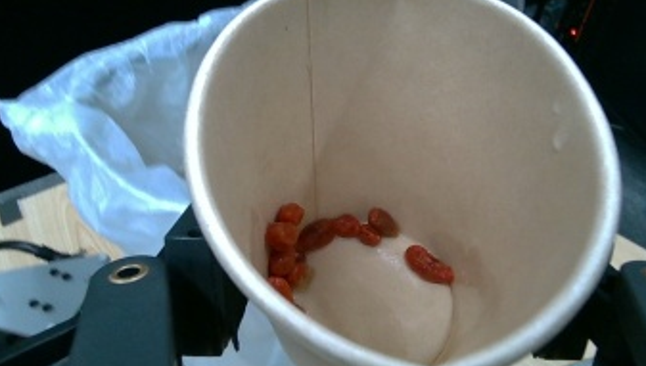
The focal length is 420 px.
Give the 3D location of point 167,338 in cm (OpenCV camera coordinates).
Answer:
(-2.1, 2.1, 5.7)

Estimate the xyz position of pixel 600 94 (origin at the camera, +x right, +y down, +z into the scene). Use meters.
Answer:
(1.140, -0.362, 1.665)

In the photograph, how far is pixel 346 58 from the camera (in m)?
0.103

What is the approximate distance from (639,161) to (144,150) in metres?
1.834

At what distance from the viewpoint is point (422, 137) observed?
0.388ft

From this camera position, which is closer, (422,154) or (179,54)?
(422,154)

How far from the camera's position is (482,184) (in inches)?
4.05

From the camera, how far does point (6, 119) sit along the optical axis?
0.643 feet

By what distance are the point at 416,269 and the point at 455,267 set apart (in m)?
0.013

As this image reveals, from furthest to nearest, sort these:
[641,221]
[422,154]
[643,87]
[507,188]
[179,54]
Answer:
[643,87]
[641,221]
[179,54]
[422,154]
[507,188]

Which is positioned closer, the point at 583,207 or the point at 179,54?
the point at 583,207

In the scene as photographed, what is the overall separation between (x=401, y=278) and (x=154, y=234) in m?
0.092

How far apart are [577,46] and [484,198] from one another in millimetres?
2015

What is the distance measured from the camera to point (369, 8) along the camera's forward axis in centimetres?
9.4

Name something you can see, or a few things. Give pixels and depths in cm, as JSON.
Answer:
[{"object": "paper cup", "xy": [390, 165], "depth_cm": 13.5}]

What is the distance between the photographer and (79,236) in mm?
466

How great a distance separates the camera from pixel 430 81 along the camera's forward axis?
4.09 inches

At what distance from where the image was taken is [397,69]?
4.18 inches
